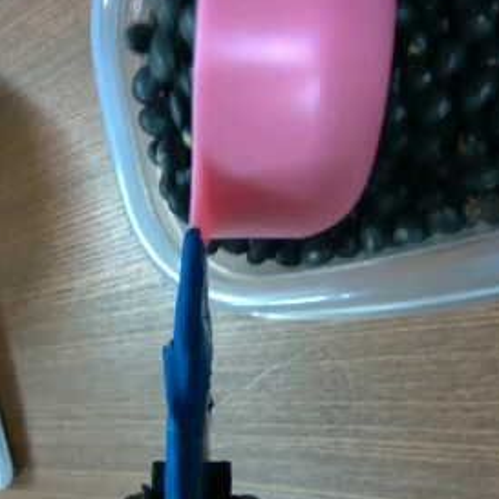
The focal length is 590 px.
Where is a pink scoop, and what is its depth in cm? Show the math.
Pixel: (295, 35)
Edge pixels: (192, 107), (382, 110)
Span in pixels = √((382 − 192)² + (110 − 107)²) = 190 px
Real span ≈ 3.4 cm
Depth = focal length × real span ÷ span in pixels = 590 × 3.4 ÷ 190 = 10.6 cm
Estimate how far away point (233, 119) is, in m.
0.106
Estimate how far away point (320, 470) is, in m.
0.219
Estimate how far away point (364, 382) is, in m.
0.206
